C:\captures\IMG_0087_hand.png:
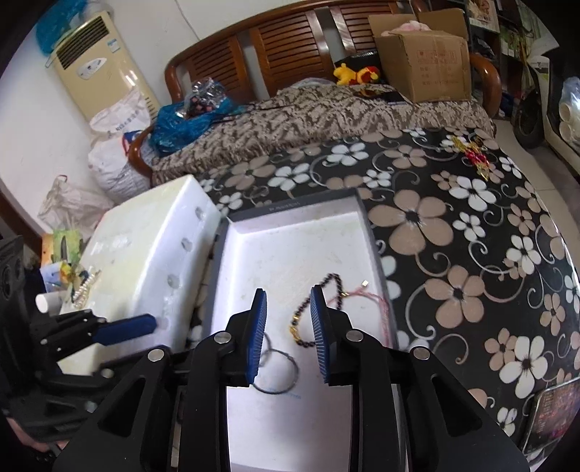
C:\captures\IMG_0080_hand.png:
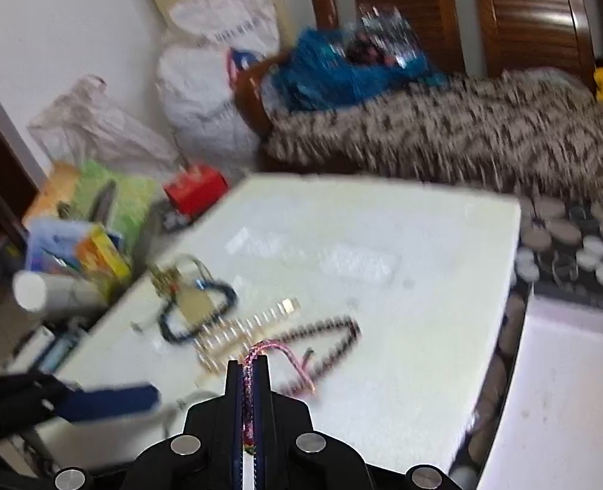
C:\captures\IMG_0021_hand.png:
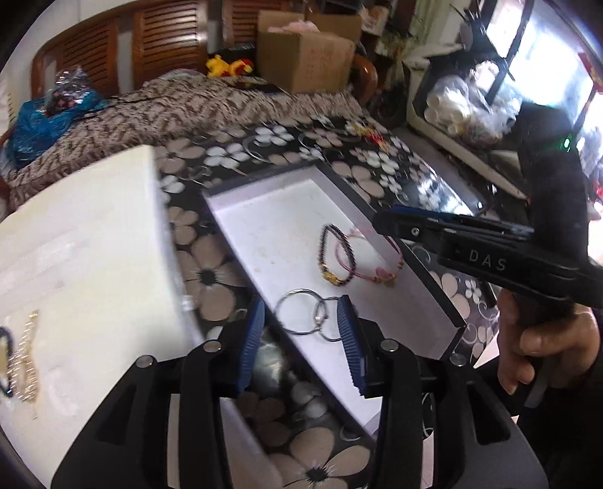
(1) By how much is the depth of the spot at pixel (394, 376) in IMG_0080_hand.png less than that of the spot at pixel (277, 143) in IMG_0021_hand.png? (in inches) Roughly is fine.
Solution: 8 inches
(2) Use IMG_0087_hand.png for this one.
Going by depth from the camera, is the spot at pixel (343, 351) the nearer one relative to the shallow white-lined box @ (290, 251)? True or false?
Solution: True
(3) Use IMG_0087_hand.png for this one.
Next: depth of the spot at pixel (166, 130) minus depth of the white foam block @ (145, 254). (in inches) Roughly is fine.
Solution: ~28 inches
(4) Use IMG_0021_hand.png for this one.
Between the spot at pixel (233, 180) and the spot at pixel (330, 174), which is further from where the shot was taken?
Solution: The spot at pixel (330, 174)
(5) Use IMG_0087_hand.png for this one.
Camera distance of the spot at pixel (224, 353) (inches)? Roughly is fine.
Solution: ~3 inches
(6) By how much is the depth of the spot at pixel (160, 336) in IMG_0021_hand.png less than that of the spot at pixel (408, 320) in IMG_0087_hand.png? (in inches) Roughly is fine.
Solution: 3 inches
